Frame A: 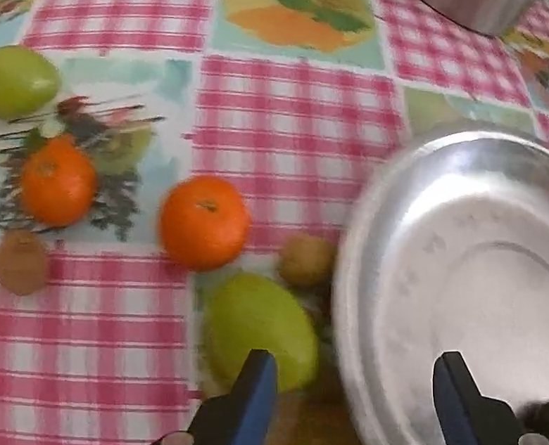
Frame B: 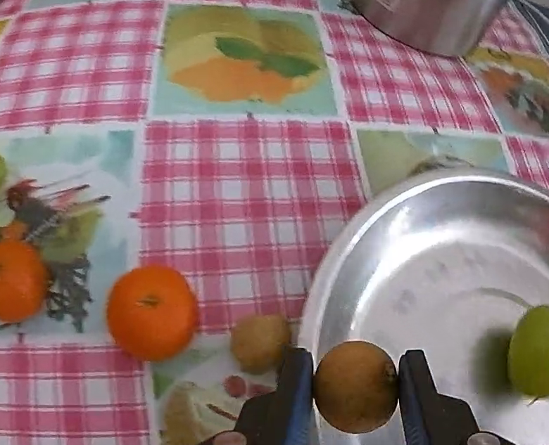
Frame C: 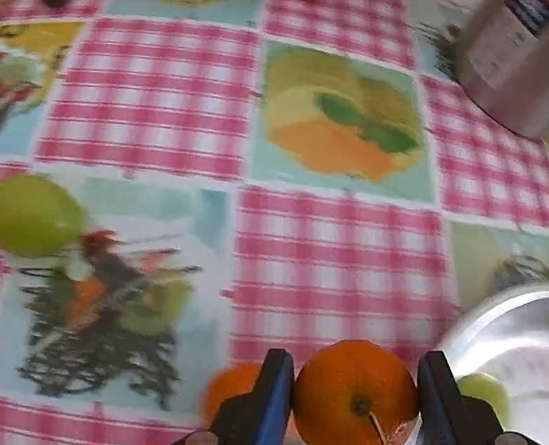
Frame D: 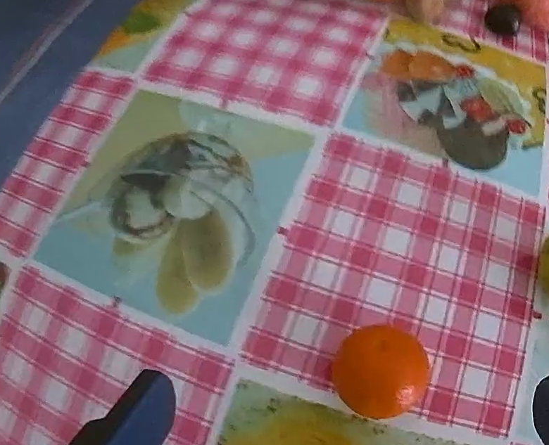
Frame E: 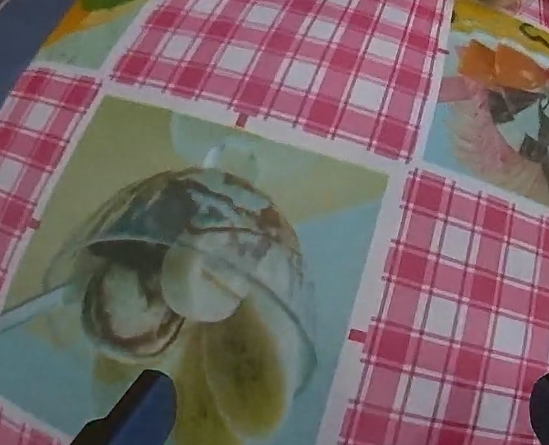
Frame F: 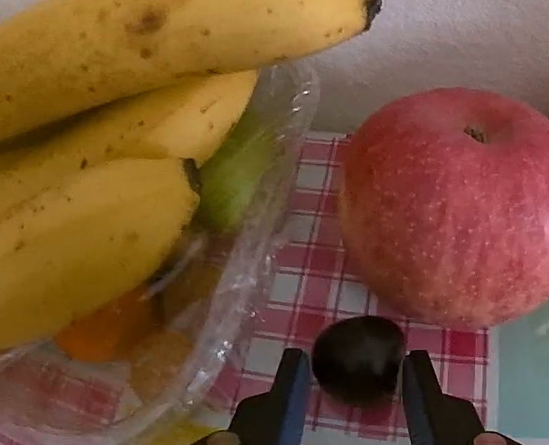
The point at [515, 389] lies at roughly eleven centimetres from the camera.
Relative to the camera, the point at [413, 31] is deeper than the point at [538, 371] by six centimetres.
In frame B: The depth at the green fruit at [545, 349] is seventeen centimetres.
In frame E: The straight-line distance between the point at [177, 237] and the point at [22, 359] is seven centimetres.
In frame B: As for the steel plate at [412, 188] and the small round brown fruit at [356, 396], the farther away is the steel plate.
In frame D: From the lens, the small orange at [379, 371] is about fourteen centimetres away.
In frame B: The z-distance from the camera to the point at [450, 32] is thirty centimetres.
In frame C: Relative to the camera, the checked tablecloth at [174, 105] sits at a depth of twenty-four centimetres.
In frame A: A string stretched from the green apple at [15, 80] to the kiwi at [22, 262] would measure nine centimetres.
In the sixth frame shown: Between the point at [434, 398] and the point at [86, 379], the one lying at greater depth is the point at [86, 379].
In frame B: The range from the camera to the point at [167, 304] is sixteen centimetres.
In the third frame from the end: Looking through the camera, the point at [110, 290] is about nineteen centimetres away.
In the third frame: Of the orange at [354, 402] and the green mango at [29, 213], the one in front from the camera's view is the orange.
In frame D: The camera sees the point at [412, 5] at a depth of twenty-five centimetres.
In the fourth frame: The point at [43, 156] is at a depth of twenty-three centimetres.
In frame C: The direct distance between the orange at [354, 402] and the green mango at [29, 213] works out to sixteen centimetres.
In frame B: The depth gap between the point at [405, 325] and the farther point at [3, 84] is three centimetres.
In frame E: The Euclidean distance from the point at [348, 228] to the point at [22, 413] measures twelve centimetres.
